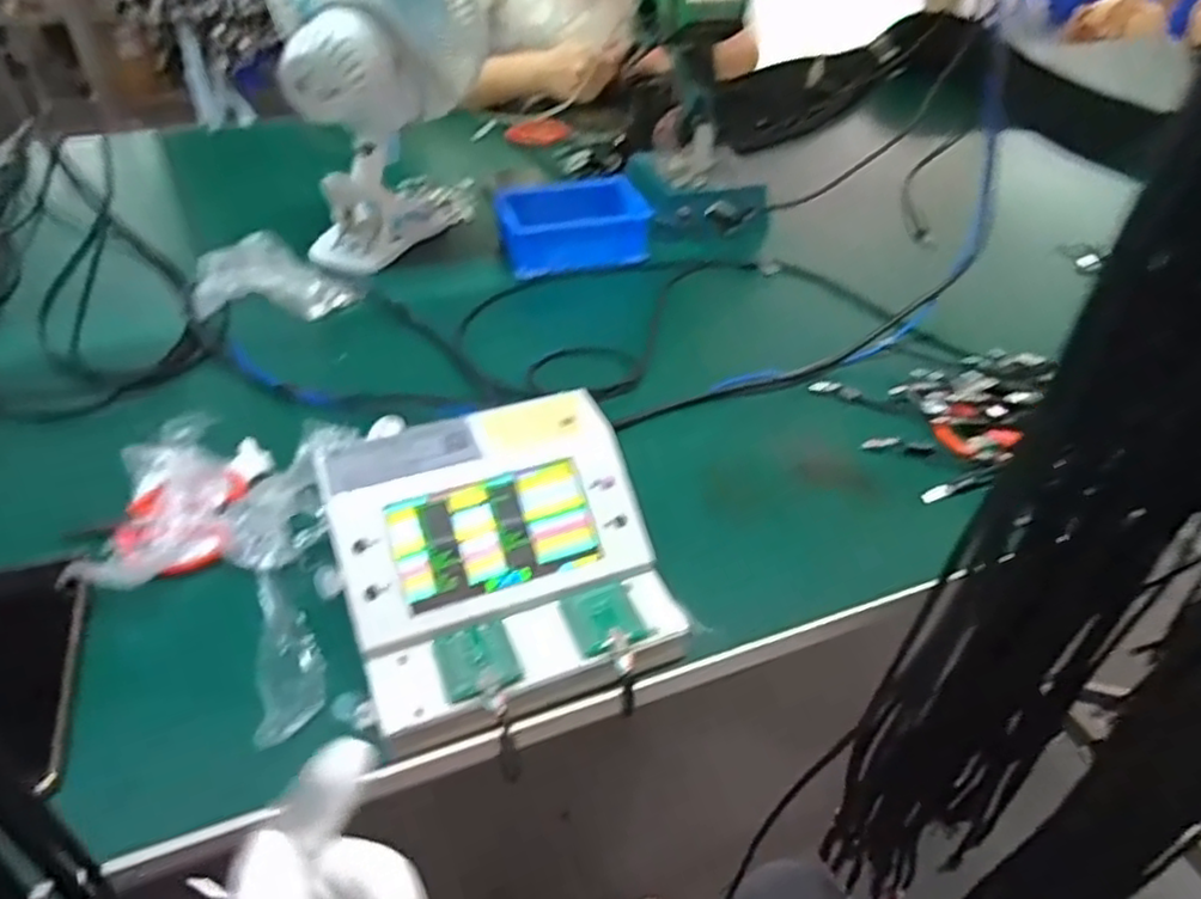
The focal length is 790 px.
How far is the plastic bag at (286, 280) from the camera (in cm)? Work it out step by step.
Endpoints: (192, 292), (360, 293)
Real size ≈ 15.6 cm
Size in the image = sqrt((360 - 192)^2 + (293 - 292)^2) = 168 px
Distance = focal length * real size / size in the image = 790 * 15.6 / 168 = 73.4 cm
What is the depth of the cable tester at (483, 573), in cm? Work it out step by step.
Endpoints: (348, 612), (641, 509)
Real size ≈ 17.7 cm
Size in the image = sqrt((641 - 348)^2 + (612 - 509)^2) = 311 px
Distance = focal length * real size / size in the image = 790 * 17.7 / 311 = 45.0 cm
